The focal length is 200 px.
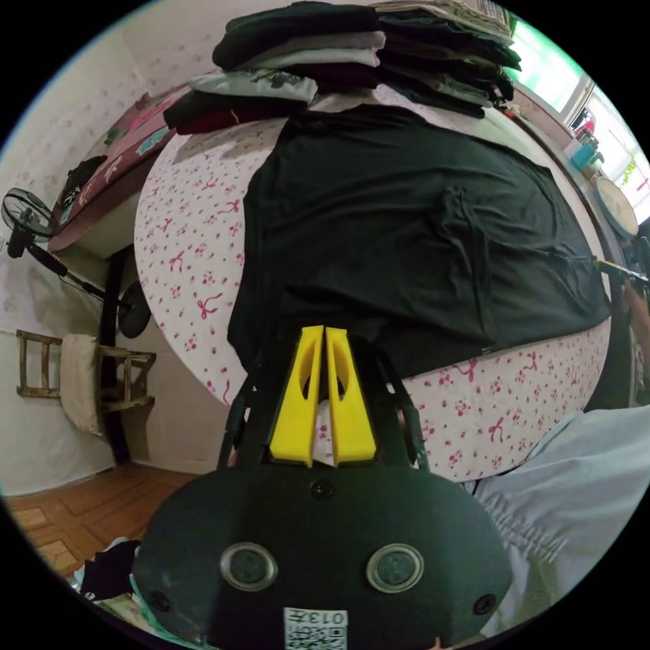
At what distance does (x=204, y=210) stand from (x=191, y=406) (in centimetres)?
107.1

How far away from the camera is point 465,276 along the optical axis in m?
0.189

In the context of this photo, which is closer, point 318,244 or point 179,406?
point 318,244

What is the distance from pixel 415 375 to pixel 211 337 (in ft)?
0.680

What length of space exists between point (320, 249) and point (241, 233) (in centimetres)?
10.0

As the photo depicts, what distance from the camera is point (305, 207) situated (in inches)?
8.48

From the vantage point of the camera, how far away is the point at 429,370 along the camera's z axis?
17.7 cm

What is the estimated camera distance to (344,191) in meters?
0.219

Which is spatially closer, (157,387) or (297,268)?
(297,268)

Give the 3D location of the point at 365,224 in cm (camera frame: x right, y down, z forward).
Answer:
(4.5, -11.0, 20.7)

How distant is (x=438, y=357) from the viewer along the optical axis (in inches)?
6.94

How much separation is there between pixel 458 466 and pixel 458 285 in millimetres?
195

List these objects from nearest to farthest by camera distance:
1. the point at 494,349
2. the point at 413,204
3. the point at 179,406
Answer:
the point at 494,349 → the point at 413,204 → the point at 179,406

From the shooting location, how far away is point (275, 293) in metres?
0.196

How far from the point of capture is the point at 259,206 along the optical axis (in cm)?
22.0

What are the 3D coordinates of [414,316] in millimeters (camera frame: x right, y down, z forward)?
(84, -8, 182)

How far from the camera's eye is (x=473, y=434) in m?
0.167

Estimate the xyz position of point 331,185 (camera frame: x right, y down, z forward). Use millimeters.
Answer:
(8, -174, 222)

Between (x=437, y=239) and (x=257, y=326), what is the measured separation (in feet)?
0.704

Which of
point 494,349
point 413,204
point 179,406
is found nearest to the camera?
point 494,349

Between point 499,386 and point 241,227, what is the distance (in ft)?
1.163

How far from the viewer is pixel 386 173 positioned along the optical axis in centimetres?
22.6

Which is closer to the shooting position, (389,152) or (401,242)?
(401,242)
